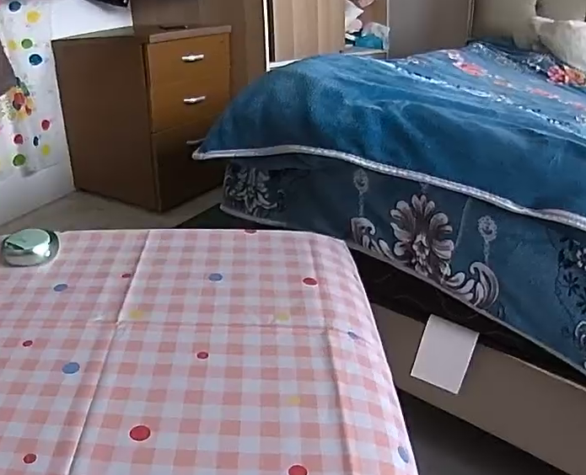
- Depth-wise, which is further back, the point at <458, 330> or the point at <179, 53>?
- The point at <179, 53>
- What's the depth of the point at <236, 197> in this frame?
- 32.4 inches
- Give the depth of the point at <35, 174> relative to the camera.
- 64.5 inches
- Quick one: depth of the point at <337, 313>?
- 19.4 inches
